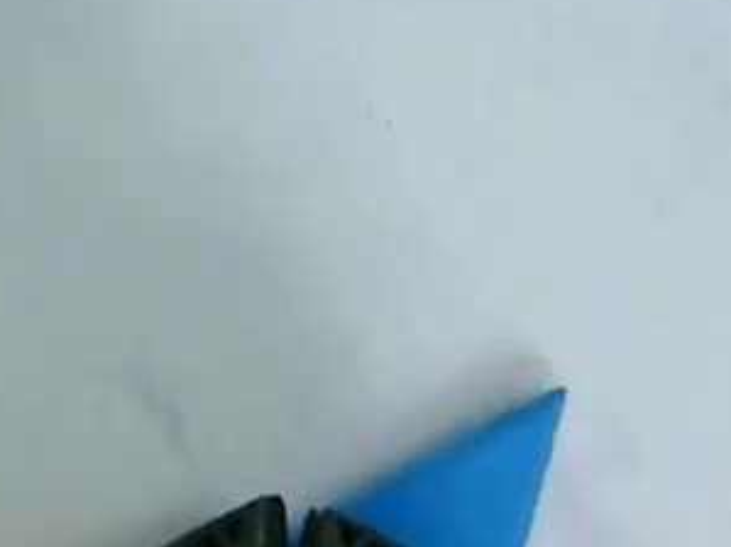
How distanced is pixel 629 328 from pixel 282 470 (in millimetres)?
43

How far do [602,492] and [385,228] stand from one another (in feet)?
0.128

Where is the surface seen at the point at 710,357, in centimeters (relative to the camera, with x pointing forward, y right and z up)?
(12.4, 3.8, -0.9)

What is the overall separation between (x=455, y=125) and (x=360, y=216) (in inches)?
0.58

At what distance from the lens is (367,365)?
12.7 centimetres

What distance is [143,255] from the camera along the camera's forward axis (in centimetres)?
12.9

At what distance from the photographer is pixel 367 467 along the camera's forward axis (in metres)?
0.126

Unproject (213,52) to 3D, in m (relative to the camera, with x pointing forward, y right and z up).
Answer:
(0.129, -0.017, 0.025)

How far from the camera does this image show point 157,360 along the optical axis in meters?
0.128

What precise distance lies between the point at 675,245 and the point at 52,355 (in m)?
0.073

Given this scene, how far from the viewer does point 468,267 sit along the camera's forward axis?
0.414 ft

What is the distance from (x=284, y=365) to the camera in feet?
0.418

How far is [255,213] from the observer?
0.128 metres

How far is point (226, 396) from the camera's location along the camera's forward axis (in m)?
0.128

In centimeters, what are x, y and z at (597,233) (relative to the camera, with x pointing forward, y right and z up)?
(12.5, 2.6, 0.4)

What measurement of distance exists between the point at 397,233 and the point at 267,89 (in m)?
0.022

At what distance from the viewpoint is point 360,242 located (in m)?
0.127
